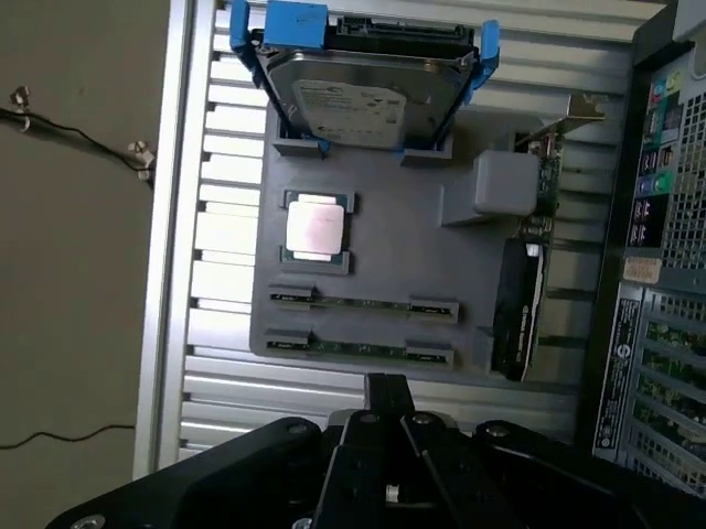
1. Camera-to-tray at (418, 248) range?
Somewhere near 341 mm.
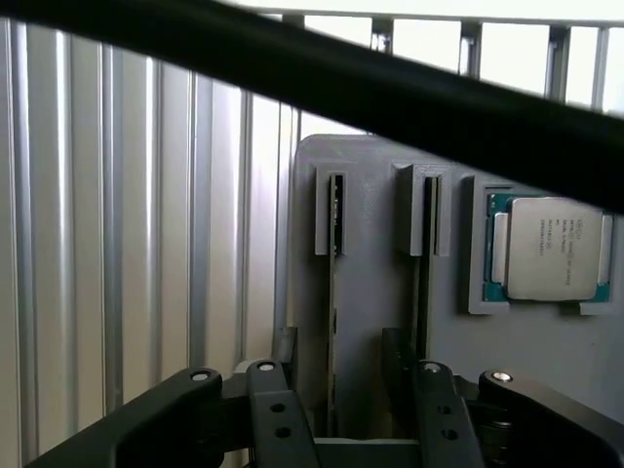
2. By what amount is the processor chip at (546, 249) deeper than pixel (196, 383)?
Close to 57 mm.
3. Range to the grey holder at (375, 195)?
168 mm, roughly.
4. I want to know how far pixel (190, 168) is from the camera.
About 174 mm from the camera.
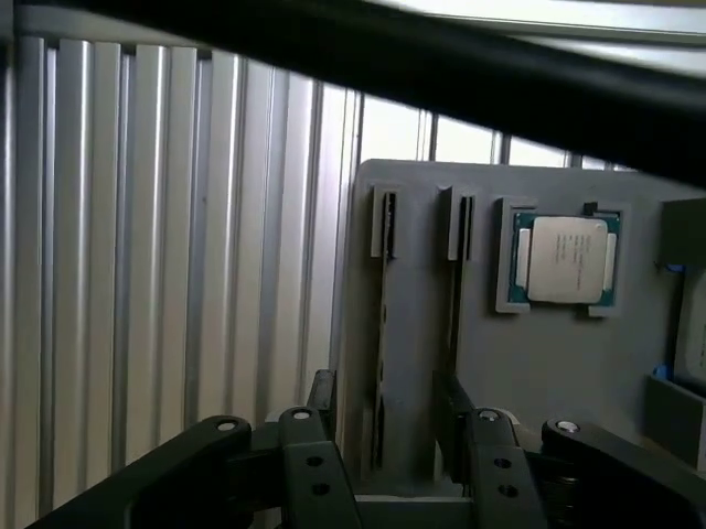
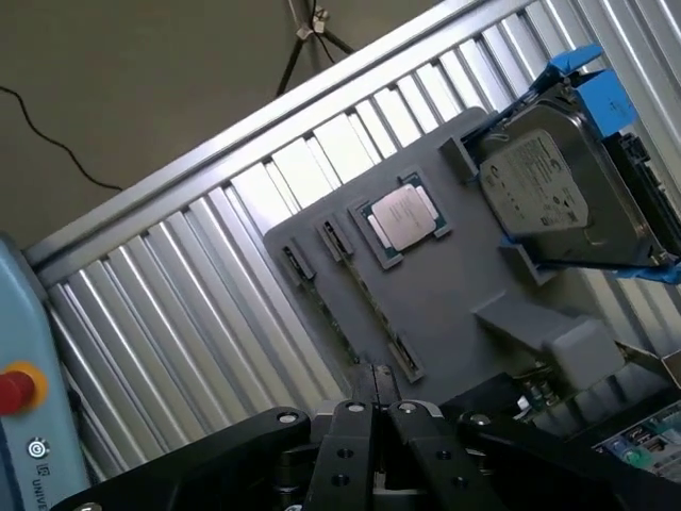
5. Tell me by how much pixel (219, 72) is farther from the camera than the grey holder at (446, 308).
Pixel (219, 72) is 787 mm farther back.
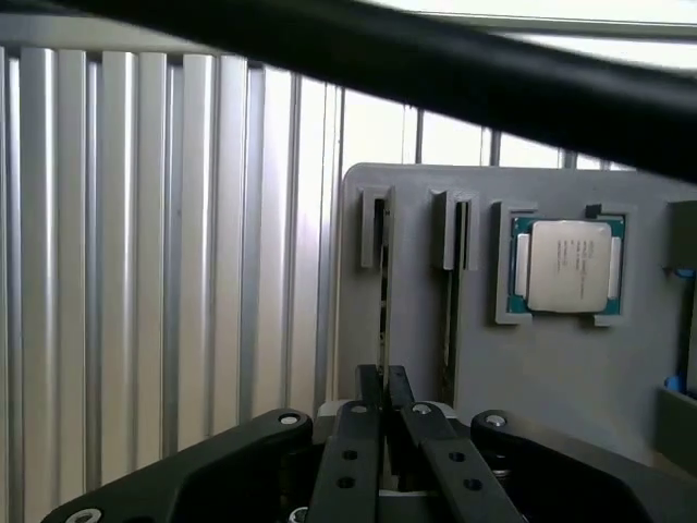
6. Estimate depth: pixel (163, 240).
Roughly 216 mm.
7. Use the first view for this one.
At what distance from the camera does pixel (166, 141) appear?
It's roughly 348 mm from the lens.
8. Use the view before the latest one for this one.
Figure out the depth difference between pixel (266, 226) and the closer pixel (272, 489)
I'd say 248 mm.
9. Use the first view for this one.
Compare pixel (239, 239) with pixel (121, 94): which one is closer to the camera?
The closer one is pixel (239, 239).
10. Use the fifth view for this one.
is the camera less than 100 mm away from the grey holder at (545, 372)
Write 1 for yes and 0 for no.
0
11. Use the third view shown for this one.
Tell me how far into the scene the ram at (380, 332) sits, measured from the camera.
The ram at (380, 332) sits about 224 mm away.
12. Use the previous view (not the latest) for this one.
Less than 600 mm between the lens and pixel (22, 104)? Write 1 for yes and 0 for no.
0
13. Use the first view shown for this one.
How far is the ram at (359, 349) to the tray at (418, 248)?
About 93 mm, straight-line.
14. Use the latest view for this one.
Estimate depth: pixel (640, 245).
The depth is 209 mm.
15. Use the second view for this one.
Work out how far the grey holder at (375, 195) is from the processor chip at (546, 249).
72 mm or so.
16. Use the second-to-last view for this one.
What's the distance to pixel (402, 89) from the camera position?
Around 343 mm.
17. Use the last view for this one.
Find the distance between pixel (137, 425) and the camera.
Approximately 219 mm.
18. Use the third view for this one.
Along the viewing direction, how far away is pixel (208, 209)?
Around 233 mm.
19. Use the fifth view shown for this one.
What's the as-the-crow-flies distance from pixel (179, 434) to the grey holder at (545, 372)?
Straight line: 188 mm.
